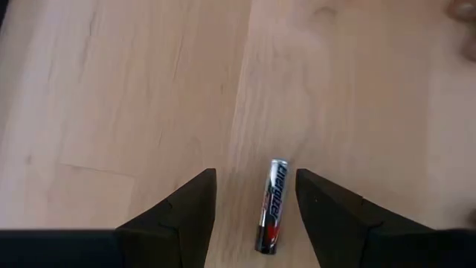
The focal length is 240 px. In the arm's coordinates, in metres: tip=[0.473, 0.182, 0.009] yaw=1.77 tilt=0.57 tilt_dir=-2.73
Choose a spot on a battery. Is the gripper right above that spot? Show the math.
Battery: pixel (275, 188)
Going straight down, the gripper lands at: (262, 179)
Error right in the image ≈ 0.006 m
Error up in the image ≈ -0.004 m
Image right, in the arm's axes = (cos(yaw), sin(yaw)) = (cos(1.77), sin(1.77)) = (-0.198, 0.980)
Image up, in the arm's axes = (-sin(yaw), cos(yaw)) = (-0.980, -0.198)
Move = error right · image right + error up · image up = 0.006 · (-0.198, 0.980) + (-0.004) · (-0.980, -0.198) = (0.003, 0.007) m
New position = tip + move = (0.473, 0.182) + (0.003, 0.007) = (0.476, 0.189) m
Length of the move = √(0.003² + 0.007²) = 0.008 m
Lined up (within 0.02 m)? 0.008 < 0.02, so yes
